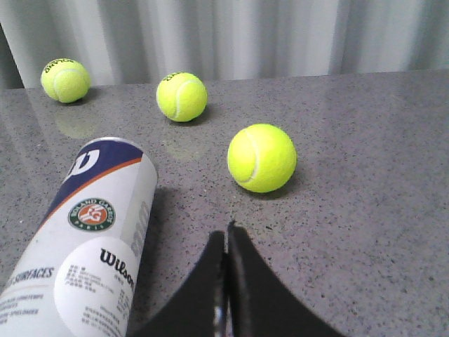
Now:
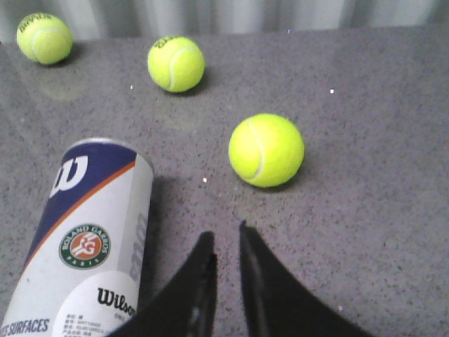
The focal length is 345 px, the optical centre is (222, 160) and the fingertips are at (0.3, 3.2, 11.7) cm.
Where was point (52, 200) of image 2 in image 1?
[65, 183]
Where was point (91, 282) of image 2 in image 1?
[95, 243]
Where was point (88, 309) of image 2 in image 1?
[91, 264]
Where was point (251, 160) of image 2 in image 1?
[247, 162]
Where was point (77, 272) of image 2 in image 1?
[83, 233]
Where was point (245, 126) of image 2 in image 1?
[242, 133]
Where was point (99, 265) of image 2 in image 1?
[103, 230]
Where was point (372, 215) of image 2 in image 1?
[364, 216]
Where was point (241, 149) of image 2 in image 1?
[238, 153]
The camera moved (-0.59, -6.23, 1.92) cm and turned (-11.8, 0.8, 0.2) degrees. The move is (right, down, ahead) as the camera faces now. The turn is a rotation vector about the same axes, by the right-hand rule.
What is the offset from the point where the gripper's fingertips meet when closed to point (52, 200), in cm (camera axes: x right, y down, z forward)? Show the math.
Match in image 1: (65, 183)
Lens distortion: small
With the camera's turn undone = (65, 183) rotated by (11.8, -0.8, -0.2) degrees = (58, 112)
Shift in y = 112 − 200 = -88 px
Pixels from centre = 112 − 160 = -48 px
Depth = (focal length × move down − pixels from centre × move ahead) / shift = (345 × (-6.23) − (-48) × 1.92) / (-88) = (-2149.35 − (-92.16)) / (-88) = -2057.19 / (-88) = 23.4 cm
Right of the camera = (x − centre x) × depth / focal length = (52 − 222) × 23.4 / 345 = -11.5 cm
Down from the camera = (y − centre y) × depth / focal length = (200 − 160) × 23.4 / 345 = 2.7 cm
From the fingertips = (right, down, depth) − fingertips = (-11.5, 2.7, 23.4) − (0.3, 3.2, 11.7) = (-11.8, -0.5, 11.7) cm
If I closed now, would that point be between the fingertips? no
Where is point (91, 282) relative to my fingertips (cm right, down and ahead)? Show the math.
Match in image 1: (95, 243)
Lens distortion: small
With the camera's turn undone = (95, 243) rotated by (11.8, -0.8, -0.2) degrees = (93, 171)
Shift in y = 171 − 282 = -111 px
Pixels from centre = 171 − 160 = 11 px
Depth = (focal length × move down − pixels from centre × move ahead) / shift = (345 × (-6.23) − 11 × 1.92) / (-111) = (-2149.35 − 21.12) / (-111) = -2170.47 / (-111) = 19.6 cm
Right of the camera = (x − centre x) × depth / focal length = (91 − 222) × 19.6 / 345 = -7.4 cm
Down from the camera = (y − centre y) × depth / focal length = (282 − 160) × 19.6 / 345 = 6.9 cm
From the fingertips = (right, down, depth) − fingertips = (-7.4, 6.9, 19.6) − (0.3, 3.2, 11.7) = (-7.7, 3.7, 7.9) cm
If I closed now, would that point be between the fingertips? no
